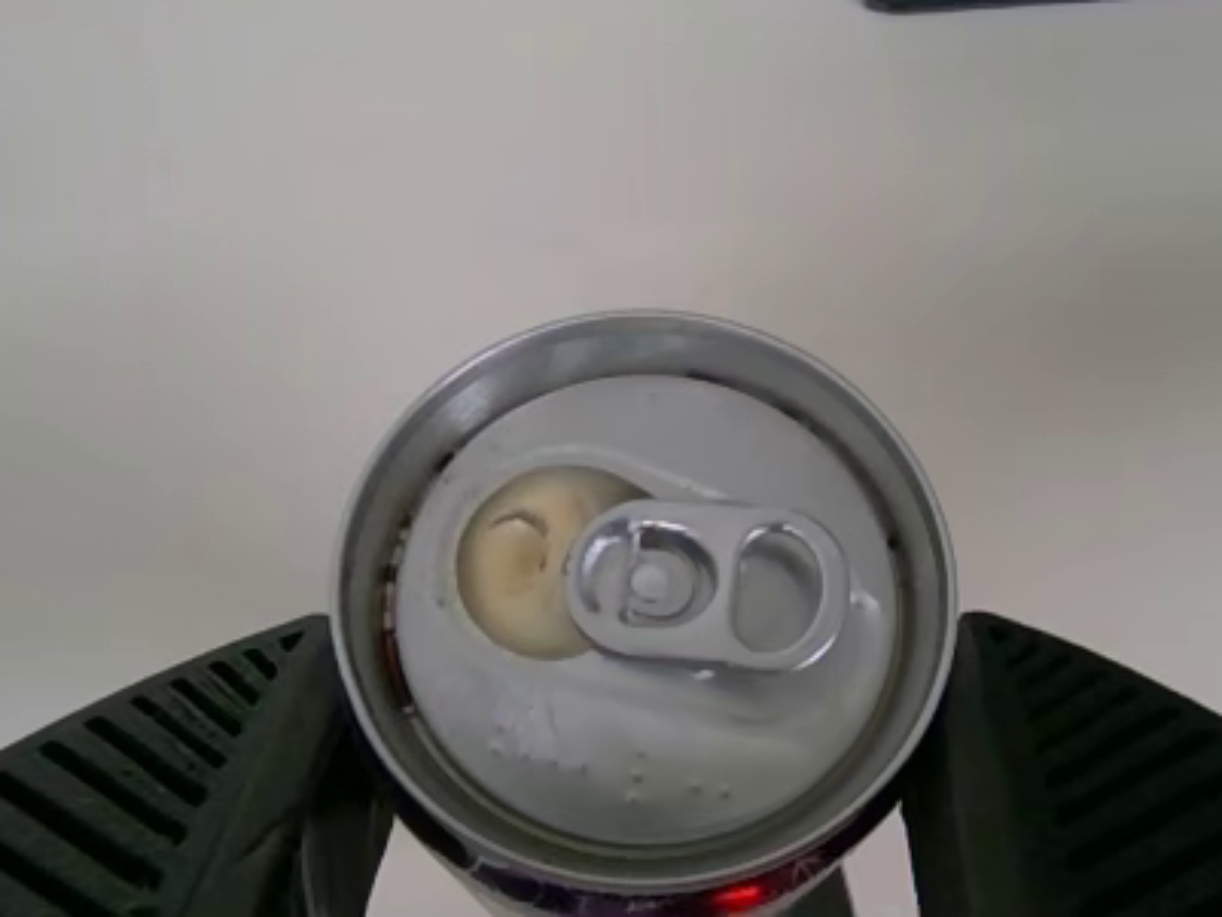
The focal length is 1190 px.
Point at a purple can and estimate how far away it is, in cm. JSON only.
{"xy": [647, 638], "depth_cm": 10.5}
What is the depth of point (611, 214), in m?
0.379
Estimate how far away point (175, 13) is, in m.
0.373
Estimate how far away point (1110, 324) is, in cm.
40.1
